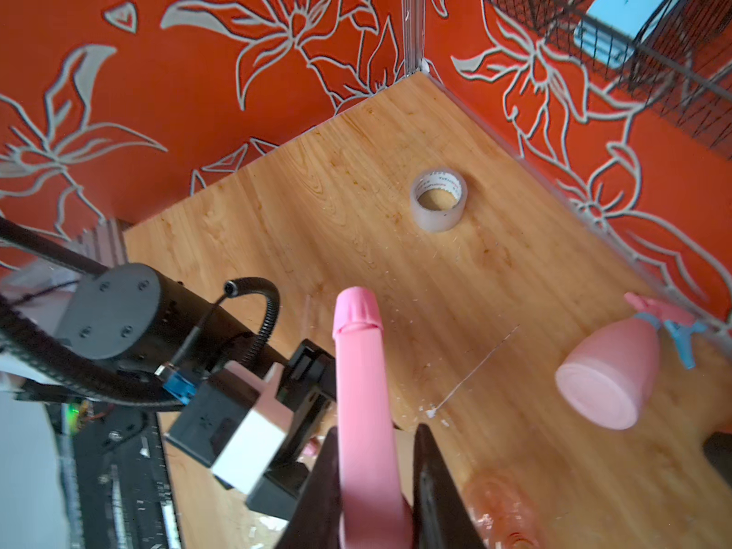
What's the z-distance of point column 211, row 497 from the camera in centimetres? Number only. 42
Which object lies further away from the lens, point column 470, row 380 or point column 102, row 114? point column 102, row 114
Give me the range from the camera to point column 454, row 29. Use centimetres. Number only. 57
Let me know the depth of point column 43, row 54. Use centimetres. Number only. 44
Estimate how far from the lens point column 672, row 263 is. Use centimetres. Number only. 42
